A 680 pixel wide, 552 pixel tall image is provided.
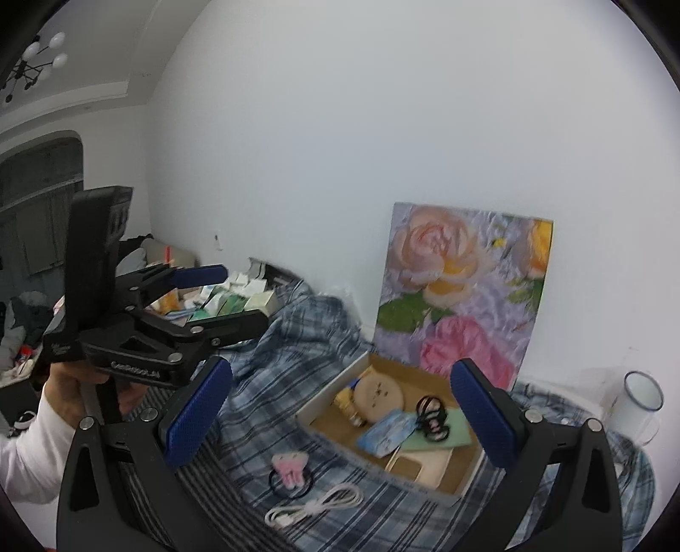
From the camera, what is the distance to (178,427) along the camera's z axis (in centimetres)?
6.0

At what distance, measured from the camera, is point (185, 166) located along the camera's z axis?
47.31 inches

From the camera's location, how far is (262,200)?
773 millimetres

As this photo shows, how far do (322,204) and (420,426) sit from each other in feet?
1.703

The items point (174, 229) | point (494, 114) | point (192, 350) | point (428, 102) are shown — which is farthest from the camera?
point (174, 229)

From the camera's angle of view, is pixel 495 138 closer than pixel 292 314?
Yes

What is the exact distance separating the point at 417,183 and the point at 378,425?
41.0cm

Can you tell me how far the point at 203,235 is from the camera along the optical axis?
118.1cm

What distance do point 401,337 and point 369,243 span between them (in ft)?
0.691

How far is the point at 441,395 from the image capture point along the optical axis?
37.3 centimetres

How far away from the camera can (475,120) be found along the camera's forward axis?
33.8 cm

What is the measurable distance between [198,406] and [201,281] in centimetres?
17.4

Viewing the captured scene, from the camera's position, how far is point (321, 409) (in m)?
0.361

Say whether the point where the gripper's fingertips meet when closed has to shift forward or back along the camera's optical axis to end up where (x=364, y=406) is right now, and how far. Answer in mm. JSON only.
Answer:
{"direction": "forward", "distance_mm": 203}

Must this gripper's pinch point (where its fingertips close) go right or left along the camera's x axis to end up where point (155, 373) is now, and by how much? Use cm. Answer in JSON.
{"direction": "left", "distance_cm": 9.3}

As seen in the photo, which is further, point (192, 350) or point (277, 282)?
point (277, 282)

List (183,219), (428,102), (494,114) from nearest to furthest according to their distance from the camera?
1. (494,114)
2. (428,102)
3. (183,219)

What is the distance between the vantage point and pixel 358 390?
0.347 meters

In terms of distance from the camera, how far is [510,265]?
0.342 metres

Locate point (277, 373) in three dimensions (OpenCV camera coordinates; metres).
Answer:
(-0.108, 0.155, 0.430)

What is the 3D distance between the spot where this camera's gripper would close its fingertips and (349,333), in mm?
422

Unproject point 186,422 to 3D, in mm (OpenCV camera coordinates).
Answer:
(-50, 45, 66)

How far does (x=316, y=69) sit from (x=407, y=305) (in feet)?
2.059

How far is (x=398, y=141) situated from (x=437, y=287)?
11.36 inches

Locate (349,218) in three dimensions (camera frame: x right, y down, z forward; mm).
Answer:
(22, -146, 574)

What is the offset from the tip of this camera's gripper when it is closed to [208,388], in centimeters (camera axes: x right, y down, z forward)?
(-5.0, 0.3, -4.4)

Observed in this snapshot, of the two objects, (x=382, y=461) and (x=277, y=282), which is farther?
(x=277, y=282)
